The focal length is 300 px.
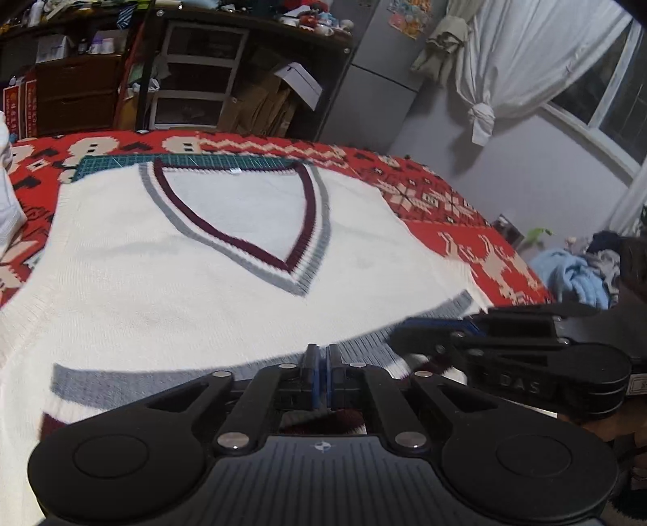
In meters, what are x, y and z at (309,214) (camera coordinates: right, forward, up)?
(-0.015, 0.287, 0.066)

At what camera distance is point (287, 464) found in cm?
5.2

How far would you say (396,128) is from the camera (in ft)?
5.413

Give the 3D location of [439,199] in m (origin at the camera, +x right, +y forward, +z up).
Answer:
(0.205, 0.492, 0.148)

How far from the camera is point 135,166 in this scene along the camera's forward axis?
0.792 ft

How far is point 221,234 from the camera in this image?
222 mm

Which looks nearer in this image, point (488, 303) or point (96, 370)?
point (96, 370)

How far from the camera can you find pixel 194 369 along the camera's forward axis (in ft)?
0.458

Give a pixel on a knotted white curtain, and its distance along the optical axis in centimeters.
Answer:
(505, 60), 92.7 centimeters

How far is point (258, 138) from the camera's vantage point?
40.9cm

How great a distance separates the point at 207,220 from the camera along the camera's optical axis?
0.750 feet

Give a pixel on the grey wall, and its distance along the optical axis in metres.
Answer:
[525, 170], 1.109 metres

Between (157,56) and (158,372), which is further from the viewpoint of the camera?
(157,56)

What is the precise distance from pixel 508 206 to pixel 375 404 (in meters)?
1.512

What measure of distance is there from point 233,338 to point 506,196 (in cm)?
149.7

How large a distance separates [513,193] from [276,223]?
1.393 meters

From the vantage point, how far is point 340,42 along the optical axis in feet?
3.711

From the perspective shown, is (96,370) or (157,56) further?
(157,56)

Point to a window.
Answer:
[607, 96]

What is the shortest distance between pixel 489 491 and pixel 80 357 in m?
0.170

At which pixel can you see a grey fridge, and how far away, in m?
(380,77), 1.323 m
